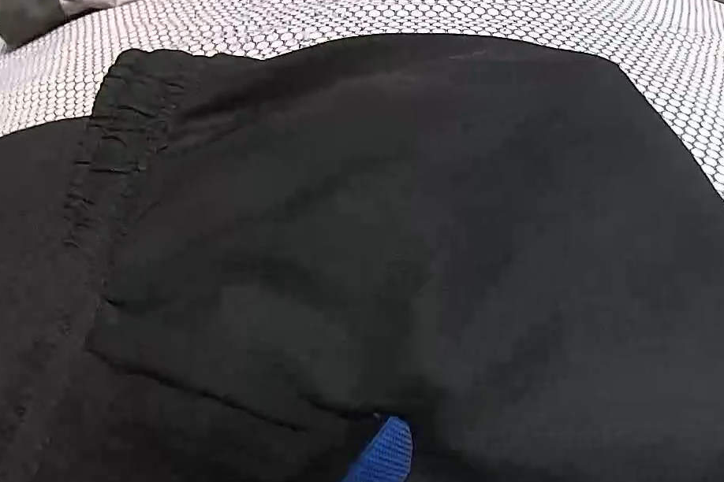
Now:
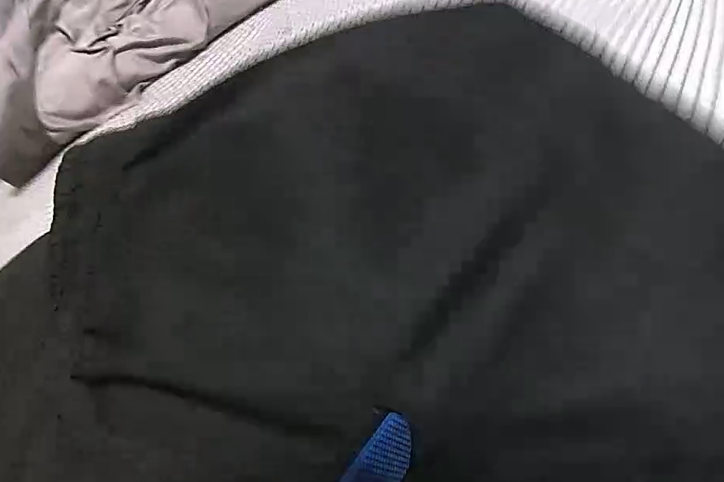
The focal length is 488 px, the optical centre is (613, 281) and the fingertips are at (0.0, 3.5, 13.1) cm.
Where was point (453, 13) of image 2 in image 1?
[546, 54]
